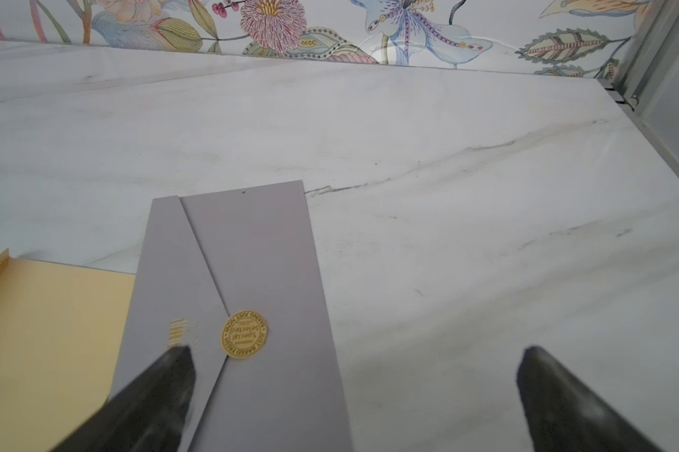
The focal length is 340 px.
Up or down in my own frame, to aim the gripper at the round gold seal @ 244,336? down
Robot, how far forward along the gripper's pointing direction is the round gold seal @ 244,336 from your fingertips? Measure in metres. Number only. 0.067
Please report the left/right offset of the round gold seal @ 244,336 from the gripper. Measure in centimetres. left: 6.1
